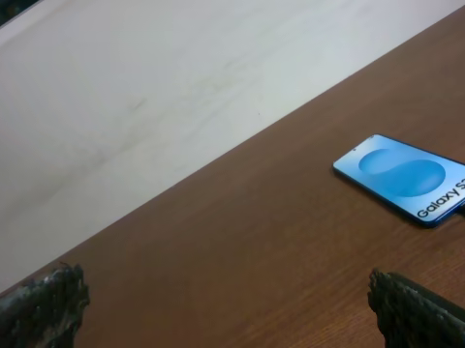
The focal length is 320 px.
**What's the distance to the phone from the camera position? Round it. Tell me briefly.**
Around 12 inches.

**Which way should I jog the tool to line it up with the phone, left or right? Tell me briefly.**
Right, that's it.

